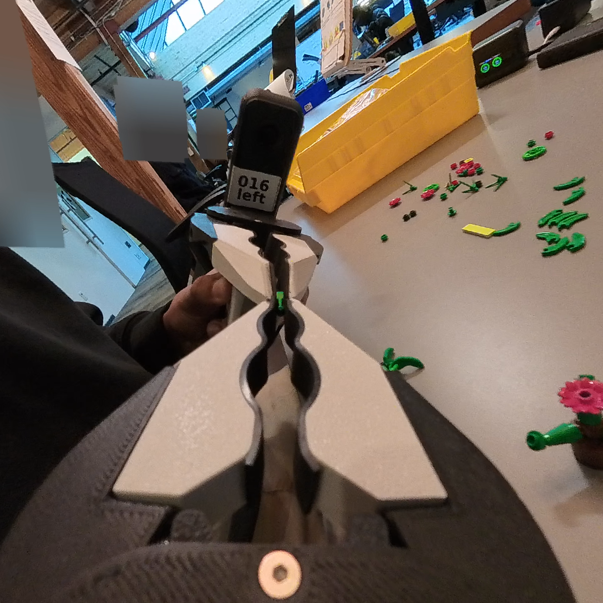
Q1. Could you check which is nearer to the camera, the yellow bin @ <384, 136> or the surface at <78, 89>?
A1. The yellow bin @ <384, 136>.

Q2. I'm trying to tell which is farther from the camera, the surface at <85, 560> or the surface at <480, 117>.
A2. The surface at <480, 117>.

Q3. Say how far the surface at <280, 106> is from the yellow bin @ <384, 136>. No need to be exact.
A3. Approx. 34 cm.

Q4. Could you estimate how far the surface at <280, 106> is from the camera? No need to be exact.
A4. Approx. 25 cm.

Q5. For this image, determine the depth of the surface at <175, 216>. No need to be exact.
A5. Approx. 191 cm.

Q6. Seen from the camera, which is farther off, the surface at <377, 260> or the surface at <278, 140>?
A6. The surface at <377, 260>.

Q7. Between the surface at <175, 216> and the surface at <278, 140>, what's the distance? No need to be exact.
A7. Approx. 181 cm.

